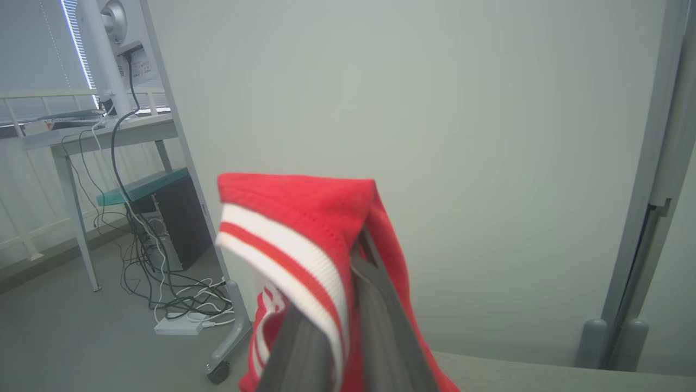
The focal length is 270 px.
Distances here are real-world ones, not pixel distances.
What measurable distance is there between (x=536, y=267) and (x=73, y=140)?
1.291 meters

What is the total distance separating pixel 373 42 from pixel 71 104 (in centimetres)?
186.3

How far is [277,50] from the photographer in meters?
0.509

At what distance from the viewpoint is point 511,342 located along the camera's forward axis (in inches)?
24.32

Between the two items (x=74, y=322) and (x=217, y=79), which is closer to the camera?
(x=217, y=79)

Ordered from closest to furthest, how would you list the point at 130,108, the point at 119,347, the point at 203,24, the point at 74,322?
the point at 203,24 → the point at 130,108 → the point at 119,347 → the point at 74,322

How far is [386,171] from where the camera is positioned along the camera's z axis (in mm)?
555

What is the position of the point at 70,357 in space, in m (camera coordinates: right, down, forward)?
(-0.940, 0.504, 0.843)

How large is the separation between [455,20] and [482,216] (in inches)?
13.88

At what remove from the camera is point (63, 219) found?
1484 millimetres

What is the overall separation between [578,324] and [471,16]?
0.651 metres

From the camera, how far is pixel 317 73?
0.515m

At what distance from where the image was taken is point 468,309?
24.29 inches

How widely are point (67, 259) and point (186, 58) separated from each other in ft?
5.747

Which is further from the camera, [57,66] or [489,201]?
[57,66]

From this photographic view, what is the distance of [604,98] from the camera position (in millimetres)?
408

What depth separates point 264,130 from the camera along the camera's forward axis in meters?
0.583

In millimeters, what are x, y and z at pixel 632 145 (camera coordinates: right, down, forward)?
(473, -106, 422)

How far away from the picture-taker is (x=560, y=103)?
429mm

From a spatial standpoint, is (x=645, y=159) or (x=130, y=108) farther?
(x=130, y=108)

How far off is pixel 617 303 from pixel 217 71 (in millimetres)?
960

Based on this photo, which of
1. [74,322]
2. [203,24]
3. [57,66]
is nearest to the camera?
[203,24]

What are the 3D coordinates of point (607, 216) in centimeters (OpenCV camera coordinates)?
(47.3, 1.3, 46.9)
